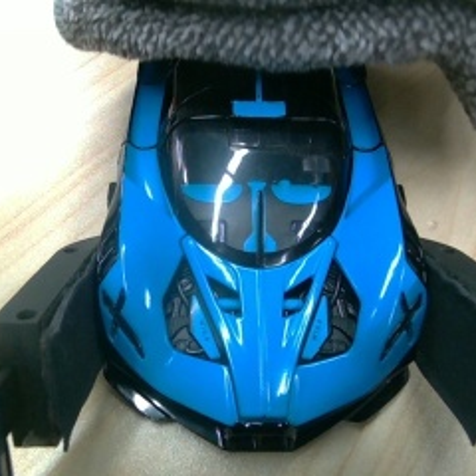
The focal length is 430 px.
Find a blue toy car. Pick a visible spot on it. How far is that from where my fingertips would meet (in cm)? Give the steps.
Where the fingertips would meet: pixel (249, 266), depth ≈ 11.4 cm
Blue toy car: pixel (260, 270), depth ≈ 7.8 cm
Forward = object depth − fingertip depth = 7.8 − 11.4 = -3.6 cm
Right of the fingertips ≈ -0.1 cm
Down from the fingertips ≈ -0.2 cm
Total distance = √(forward² + right² + down²) = √((-3.6)² + (-0.1)² + (-0.2)²) = 3.6 cm
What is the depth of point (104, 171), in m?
0.129
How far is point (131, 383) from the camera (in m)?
0.076
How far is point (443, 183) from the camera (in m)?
0.128
